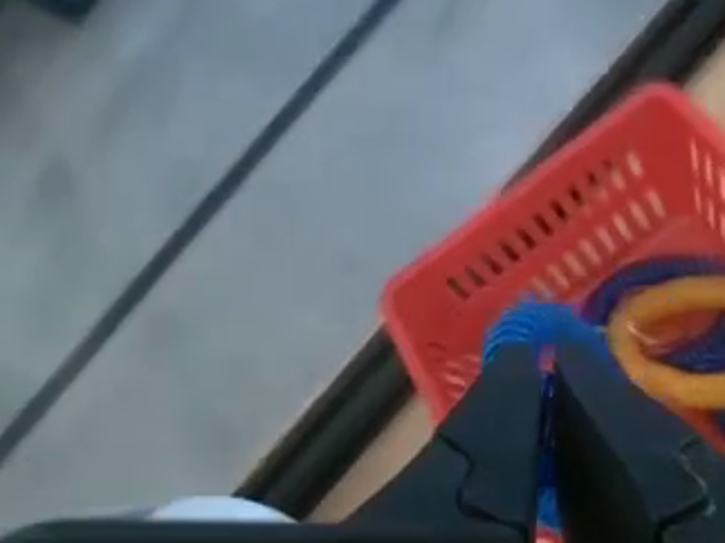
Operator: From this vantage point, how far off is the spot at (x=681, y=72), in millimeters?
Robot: Close to 260 mm.
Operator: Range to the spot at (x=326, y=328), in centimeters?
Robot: 140 cm from the camera.
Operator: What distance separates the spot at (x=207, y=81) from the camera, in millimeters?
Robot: Approximately 1928 mm.
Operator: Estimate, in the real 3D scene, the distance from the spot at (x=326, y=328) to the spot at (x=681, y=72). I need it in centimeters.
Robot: ~117 cm
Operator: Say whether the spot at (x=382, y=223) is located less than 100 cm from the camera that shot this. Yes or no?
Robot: no
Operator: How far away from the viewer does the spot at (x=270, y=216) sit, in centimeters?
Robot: 159 cm.
